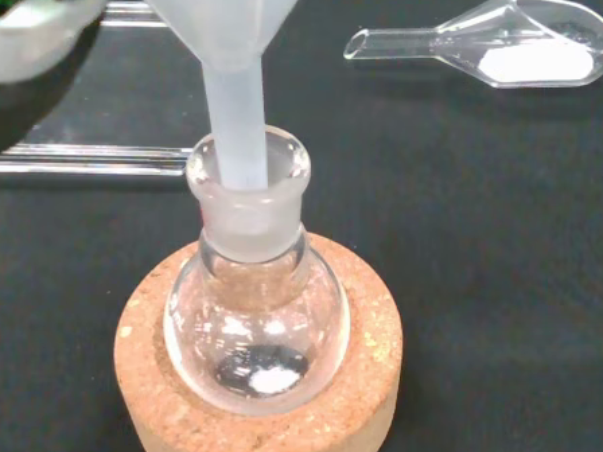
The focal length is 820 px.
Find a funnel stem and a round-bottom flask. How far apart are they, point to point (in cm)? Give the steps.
Funnel stem: at (233, 92), depth: about 15.1 cm
Round-bottom flask: at (257, 310), depth: about 20.0 cm
Difference across the image: about 4.2 cm
Depth difference = 20.0 - 15.1 = 4.9 cm
Total distance = sqrt(difference across the image^2 + depth difference^2) = sqrt(4.2^2 + 4.9^2) = 6.5 cm
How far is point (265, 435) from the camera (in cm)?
20.2
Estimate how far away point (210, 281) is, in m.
0.20
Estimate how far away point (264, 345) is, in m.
0.20
